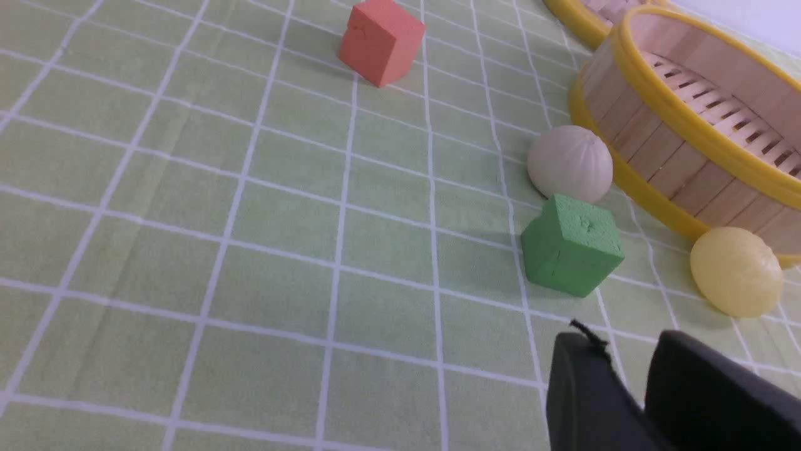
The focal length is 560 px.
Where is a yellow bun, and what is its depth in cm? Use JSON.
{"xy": [734, 270], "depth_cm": 31.1}
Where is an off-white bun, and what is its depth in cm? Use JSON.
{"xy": [569, 162], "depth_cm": 33.0}
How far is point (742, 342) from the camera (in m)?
0.32
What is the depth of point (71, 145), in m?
0.23
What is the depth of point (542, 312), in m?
0.27
